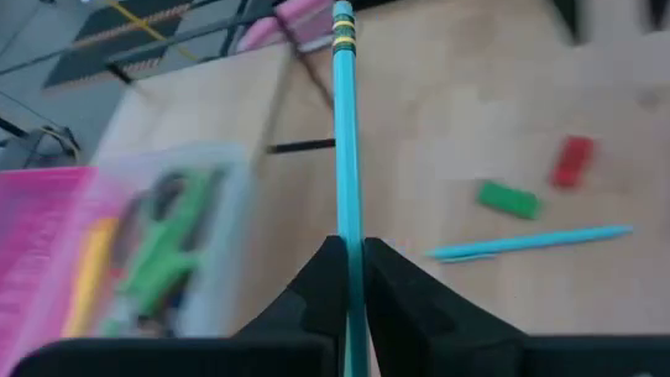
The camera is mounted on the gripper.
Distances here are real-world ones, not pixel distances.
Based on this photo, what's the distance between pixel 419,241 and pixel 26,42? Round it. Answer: About 477 cm, straight-line.
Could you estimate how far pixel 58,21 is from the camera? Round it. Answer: The depth is 360 cm.
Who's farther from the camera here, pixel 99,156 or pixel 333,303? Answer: Pixel 99,156.
